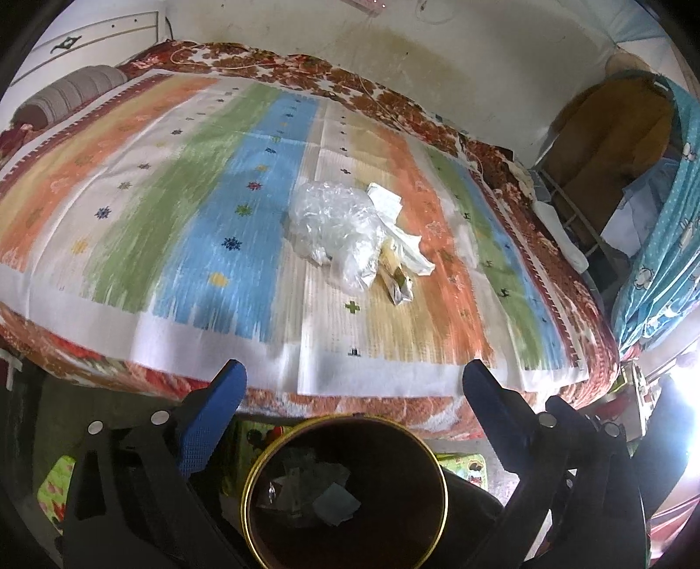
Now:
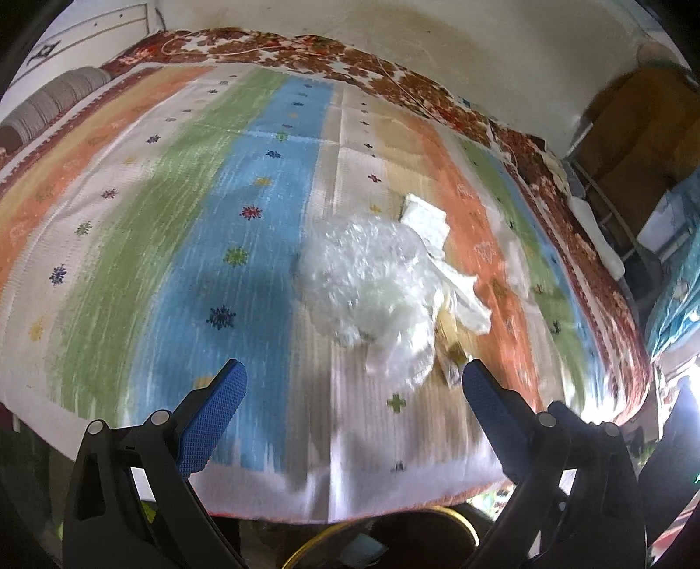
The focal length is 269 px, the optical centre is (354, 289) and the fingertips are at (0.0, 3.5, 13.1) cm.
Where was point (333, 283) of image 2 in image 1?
[309, 216]
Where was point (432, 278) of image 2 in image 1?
[378, 222]
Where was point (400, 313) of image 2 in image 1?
[352, 237]
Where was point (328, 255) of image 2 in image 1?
[307, 201]
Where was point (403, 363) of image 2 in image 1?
[353, 268]
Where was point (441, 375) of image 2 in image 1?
[388, 294]
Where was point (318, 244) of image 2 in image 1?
[300, 195]
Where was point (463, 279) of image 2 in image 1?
[409, 238]
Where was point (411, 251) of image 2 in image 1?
[362, 204]
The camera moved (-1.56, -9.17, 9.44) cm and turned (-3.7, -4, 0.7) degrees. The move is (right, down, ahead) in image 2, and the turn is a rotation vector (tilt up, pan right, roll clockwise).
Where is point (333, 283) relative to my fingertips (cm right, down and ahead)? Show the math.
In image 1: (309, 216)
Lens distortion: small
With the camera's turn undone = (309, 216) rotated by (3.7, 4, -0.7) degrees = (326, 198)
Shift in y = 198 − 283 = -85 px
Pixels from centre = 198 − 289 = -91 px
Depth = (focal length × move down − pixels from centre × move ahead) / shift = (269 × (-9.17) − (-91) × 9.44) / (-85) = (-2466.73 − (-859.04)) / (-85) = -1607.69 / (-85) = 18.9 cm
Right of the camera = (x − centre x) × depth / focal length = (333 − 354) × 18.9 / 269 = -1.5 cm
Down from the camera = (y − centre y) × depth / focal length = (283 − 289) × 18.9 / 269 = -0.4 cm
From the fingertips = (right, down, depth) − fingertips = (-1.5, -0.4, 18.9) − (0.0, 3.5, 13.1) = (-1.5, -3.9, 5.8) cm
Between the fingers? no
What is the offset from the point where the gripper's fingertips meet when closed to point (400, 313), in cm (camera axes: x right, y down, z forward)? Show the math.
In image 1: (352, 237)
Lens distortion: small
With the camera's turn undone = (352, 237) rotated by (3.7, 4, -0.7) degrees = (370, 219)
Shift in y = 219 − 313 = -94 px
Pixels from centre = 219 − 289 = -70 px
Depth = (focal length × move down − pixels from centre × move ahead) / shift = (269 × (-9.17) − (-70) × 9.44) / (-94) = (-2466.73 − (-660.8)) / (-94) = -1805.93 / (-94) = 19.2 cm
Right of the camera = (x − centre x) × depth / focal length = (400 − 354) × 19.2 / 269 = 3.3 cm
Down from the camera = (y − centre y) × depth / focal length = (313 − 289) × 19.2 / 269 = 1.7 cm
From the fingertips = (right, down, depth) − fingertips = (3.3, 1.7, 19.2) − (0.0, 3.5, 13.1) = (3.3, -1.8, 6.1) cm
Between the fingers? no
